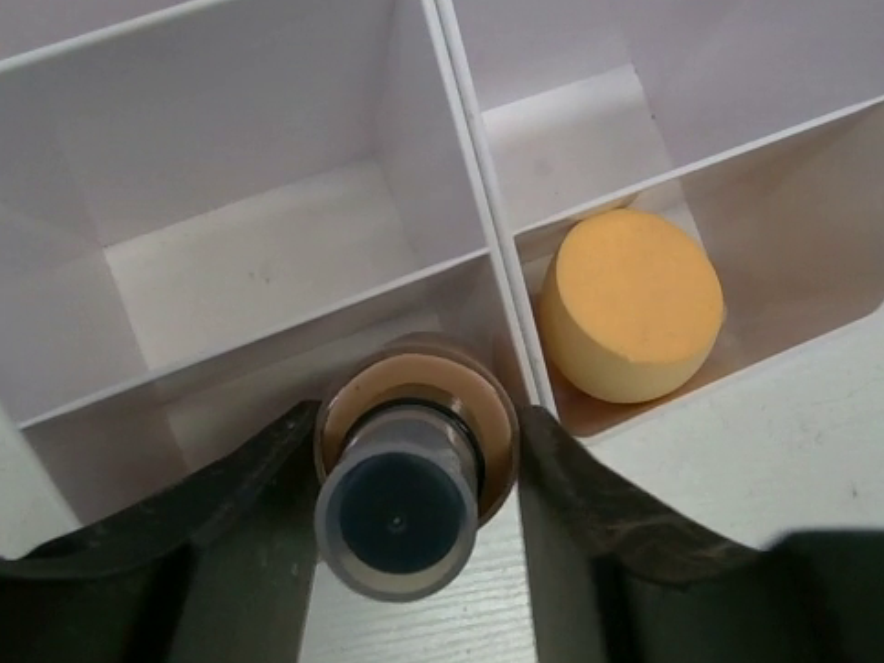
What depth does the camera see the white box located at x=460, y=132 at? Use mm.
That's 130 mm.

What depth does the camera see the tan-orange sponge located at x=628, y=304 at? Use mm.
That's 153 mm.

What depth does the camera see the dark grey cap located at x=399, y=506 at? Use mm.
That's 106 mm.

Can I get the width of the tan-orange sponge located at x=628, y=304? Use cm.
That'd be about 3.9 cm.

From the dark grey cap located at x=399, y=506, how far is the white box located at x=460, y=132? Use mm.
Estimated: 67 mm.

